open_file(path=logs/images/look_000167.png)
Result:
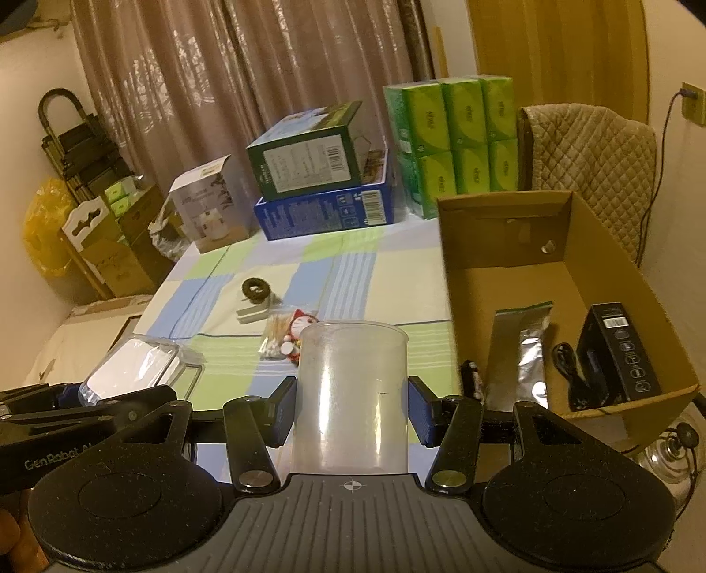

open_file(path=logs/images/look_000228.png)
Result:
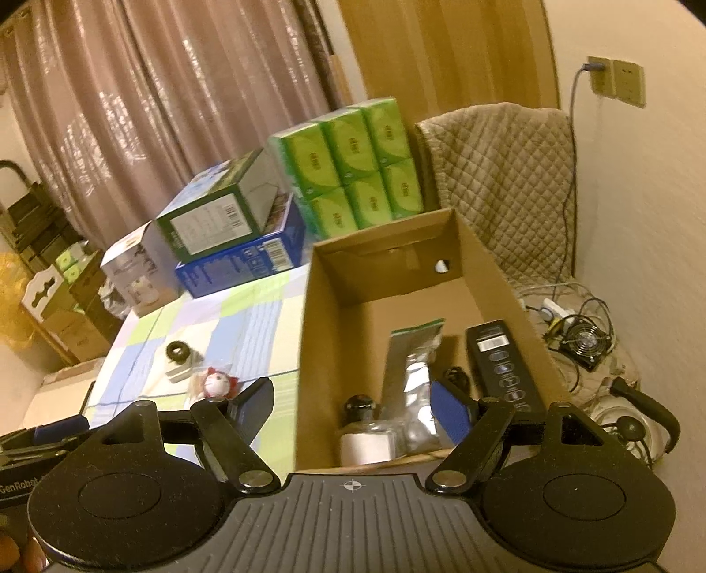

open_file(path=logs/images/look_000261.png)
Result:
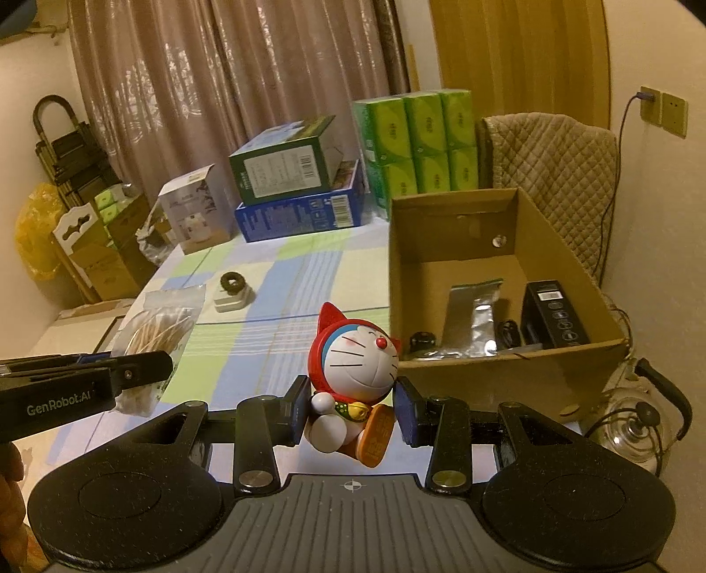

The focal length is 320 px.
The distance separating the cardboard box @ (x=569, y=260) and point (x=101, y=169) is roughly 92.7 inches.
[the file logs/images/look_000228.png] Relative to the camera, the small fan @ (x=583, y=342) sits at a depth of 25.6 inches.
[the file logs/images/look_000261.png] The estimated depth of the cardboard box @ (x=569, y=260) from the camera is 12.4 inches.
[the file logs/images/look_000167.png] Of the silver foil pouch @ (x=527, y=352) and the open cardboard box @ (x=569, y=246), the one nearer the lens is the silver foil pouch.
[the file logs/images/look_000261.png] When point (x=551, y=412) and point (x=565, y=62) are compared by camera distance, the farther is point (x=565, y=62).
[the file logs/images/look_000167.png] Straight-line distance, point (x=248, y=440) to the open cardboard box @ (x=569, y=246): 20.2 inches.
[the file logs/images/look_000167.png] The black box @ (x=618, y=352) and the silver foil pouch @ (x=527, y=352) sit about 3.9 inches from each other.
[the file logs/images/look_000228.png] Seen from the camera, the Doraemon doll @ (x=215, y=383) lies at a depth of 17.5 inches.
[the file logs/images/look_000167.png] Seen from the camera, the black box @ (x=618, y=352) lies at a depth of 9.3 inches.
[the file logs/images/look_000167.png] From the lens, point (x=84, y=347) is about 41.3 inches away.
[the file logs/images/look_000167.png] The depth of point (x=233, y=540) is 1.6 inches.
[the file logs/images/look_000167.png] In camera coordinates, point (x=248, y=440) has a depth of 2.9 inches.
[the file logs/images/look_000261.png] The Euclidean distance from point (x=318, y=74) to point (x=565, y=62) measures 45.0 inches.
